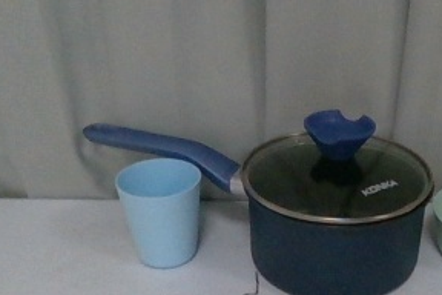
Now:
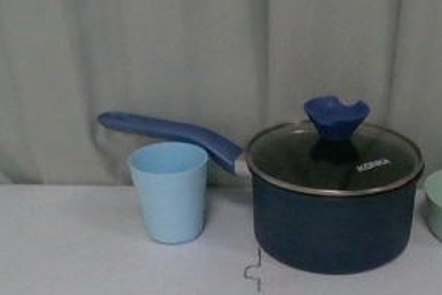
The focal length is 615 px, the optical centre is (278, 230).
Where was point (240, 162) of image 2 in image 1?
[235, 180]
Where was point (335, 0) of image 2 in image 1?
[338, 6]
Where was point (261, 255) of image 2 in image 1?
[259, 281]
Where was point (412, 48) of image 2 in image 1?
[420, 56]
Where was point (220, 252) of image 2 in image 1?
[215, 277]
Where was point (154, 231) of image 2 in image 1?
[144, 254]
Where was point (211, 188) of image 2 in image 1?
[204, 203]
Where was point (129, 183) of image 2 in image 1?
[118, 199]
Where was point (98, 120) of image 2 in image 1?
[84, 133]
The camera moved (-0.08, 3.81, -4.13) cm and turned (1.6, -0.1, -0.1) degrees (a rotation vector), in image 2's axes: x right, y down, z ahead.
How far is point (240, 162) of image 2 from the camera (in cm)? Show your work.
Match in image 1: (235, 180)
Lens distortion: small
Without the rotation = (235, 180) rotated by (-1.6, 0.1, 0.1) degrees = (236, 197)
Parallax in y = 197 − 162 = 35 px
Pixels from centre = 197 − 230 = -33 px
Depth = (focal length × move down − pixels from centre × move ahead) / parallax = (615 × 3.81 − (-33) × (-4.13)) / 35 = (2343.15 − 136.29) / 35 = 2206.86 / 35 = 63.1 cm
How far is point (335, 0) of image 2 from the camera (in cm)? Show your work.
Match in image 1: (338, 6)
Lens distortion: small
Without the rotation = (338, 6) rotated by (-1.6, 0.1, 0.1) degrees = (339, 25)
Parallax in y = 25 − 0 = 25 px
Pixels from centre = 25 − 230 = -205 px
Depth = (focal length × move down − pixels from centre × move ahead) / parallax = (615 × 3.81 − (-205) × (-4.13)) / 25 = (2343.15 − 846.65) / 25 = 1496.5 / 25 = 59.9 cm
